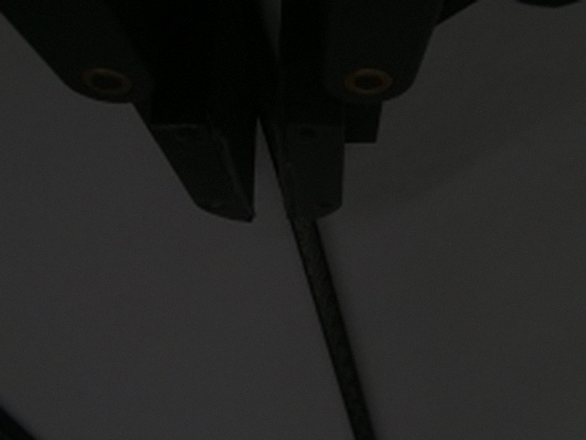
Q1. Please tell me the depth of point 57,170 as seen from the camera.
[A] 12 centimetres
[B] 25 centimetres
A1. [A] 12 centimetres

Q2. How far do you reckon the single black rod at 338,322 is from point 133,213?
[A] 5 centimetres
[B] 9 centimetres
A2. [A] 5 centimetres

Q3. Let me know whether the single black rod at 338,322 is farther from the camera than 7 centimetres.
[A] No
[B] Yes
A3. [B] Yes

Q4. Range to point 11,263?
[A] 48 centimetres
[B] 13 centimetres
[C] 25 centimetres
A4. [B] 13 centimetres

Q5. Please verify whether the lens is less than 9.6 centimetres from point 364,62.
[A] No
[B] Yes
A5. [B] Yes

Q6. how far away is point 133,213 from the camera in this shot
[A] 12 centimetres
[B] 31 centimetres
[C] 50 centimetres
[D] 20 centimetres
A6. [A] 12 centimetres

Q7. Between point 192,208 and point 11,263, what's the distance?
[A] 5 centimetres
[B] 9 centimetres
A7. [A] 5 centimetres

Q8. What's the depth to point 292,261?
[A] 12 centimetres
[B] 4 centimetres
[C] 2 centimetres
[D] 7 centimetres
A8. [A] 12 centimetres

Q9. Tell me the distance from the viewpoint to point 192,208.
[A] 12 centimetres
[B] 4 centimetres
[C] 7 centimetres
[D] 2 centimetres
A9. [A] 12 centimetres

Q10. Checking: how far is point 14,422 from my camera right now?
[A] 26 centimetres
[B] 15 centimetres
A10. [B] 15 centimetres

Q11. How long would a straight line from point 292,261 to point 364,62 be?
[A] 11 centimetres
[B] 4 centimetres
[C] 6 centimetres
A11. [C] 6 centimetres

